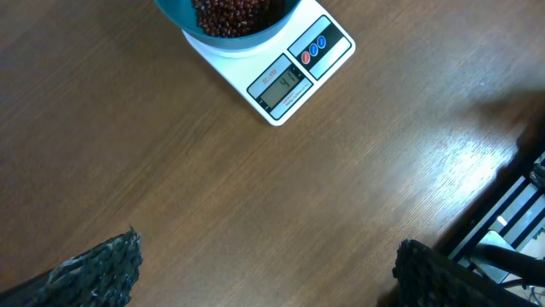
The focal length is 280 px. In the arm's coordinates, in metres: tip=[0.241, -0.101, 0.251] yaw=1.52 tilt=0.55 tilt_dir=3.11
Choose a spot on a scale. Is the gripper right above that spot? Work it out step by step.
Scale: pixel (289, 81)
Where the gripper would land: (274, 199)
Gap right in the image ≈ 0.017 m
Gap up in the image ≈ 0.149 m
Image right, in the arm's axes = (cos(yaw), sin(yaw)) = (cos(1.52), sin(1.52)) = (0.051, 0.999)
Image up, in the arm's axes = (-sin(yaw), cos(yaw)) = (-0.999, 0.051)
Move = gap right · image right + gap up · image up = 0.017 · (0.051, 0.999) + 0.149 · (-0.999, 0.051) = (-0.148, 0.025) m
Goal = tip + move = (0.241, -0.101) + (-0.148, 0.025) = (0.093, -0.076) m
Distance to move = √((-0.148)² + 0.025²) = 0.150 m
Lined up (within 0.02 m)? 0.150 ≥ 0.02, so no
